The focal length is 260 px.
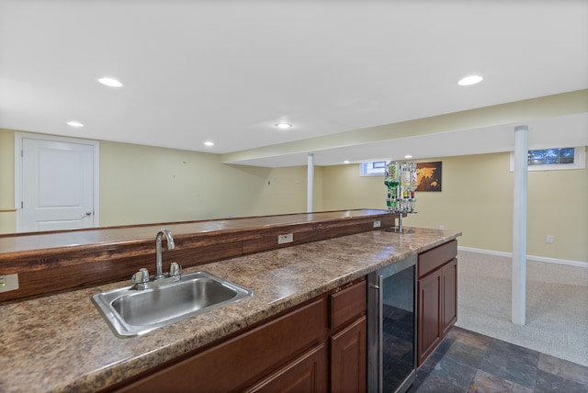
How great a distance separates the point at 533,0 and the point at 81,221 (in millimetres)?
5884

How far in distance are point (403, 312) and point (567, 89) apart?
2.43 metres

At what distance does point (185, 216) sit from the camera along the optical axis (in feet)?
19.0

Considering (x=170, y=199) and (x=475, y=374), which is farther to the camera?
(x=170, y=199)

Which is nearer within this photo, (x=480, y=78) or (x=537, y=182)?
(x=480, y=78)

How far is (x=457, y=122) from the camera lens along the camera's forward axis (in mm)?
2945

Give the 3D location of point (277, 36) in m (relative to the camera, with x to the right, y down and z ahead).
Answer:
(-0.10, -0.95, 1.56)

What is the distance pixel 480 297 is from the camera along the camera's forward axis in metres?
3.21

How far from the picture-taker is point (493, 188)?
522 centimetres

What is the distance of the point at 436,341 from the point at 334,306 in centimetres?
140

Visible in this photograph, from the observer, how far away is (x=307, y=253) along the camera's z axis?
63.1 inches

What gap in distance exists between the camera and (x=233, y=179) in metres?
6.59

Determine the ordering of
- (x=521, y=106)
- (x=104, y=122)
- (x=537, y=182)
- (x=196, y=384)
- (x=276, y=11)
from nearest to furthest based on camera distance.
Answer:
(x=196, y=384)
(x=276, y=11)
(x=521, y=106)
(x=104, y=122)
(x=537, y=182)

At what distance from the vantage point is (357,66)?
1.92 metres

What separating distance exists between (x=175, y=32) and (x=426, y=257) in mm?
2134

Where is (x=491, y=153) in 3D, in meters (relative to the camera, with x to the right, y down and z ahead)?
(3.91, -0.85, 5.23)

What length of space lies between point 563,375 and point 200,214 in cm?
587

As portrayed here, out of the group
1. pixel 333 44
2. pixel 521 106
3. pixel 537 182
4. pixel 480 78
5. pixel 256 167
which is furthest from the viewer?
pixel 256 167

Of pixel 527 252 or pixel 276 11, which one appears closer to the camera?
pixel 276 11

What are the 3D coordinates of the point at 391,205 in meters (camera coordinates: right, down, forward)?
(0.87, 0.08, 2.35)

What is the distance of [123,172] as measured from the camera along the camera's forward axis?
15.9 feet

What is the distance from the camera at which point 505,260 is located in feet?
15.7

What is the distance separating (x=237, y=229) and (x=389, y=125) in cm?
281
